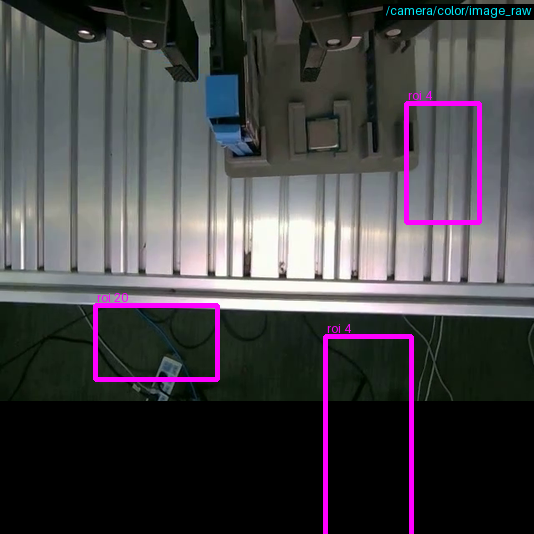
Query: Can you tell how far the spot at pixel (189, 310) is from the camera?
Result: 1.23 m.
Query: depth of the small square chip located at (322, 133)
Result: 0.35 m.
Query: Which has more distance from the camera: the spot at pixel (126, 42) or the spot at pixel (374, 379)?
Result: The spot at pixel (374, 379).
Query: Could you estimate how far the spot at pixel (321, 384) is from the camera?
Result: 1.21 m.
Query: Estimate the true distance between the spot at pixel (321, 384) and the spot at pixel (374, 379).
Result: 0.20 m.
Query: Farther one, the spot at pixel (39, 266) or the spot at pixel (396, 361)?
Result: The spot at pixel (396, 361).
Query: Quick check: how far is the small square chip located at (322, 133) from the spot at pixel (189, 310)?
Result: 1.07 m.
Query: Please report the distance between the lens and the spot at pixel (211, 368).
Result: 1.23 m.
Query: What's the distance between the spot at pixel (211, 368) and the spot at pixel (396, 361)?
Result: 0.68 m.
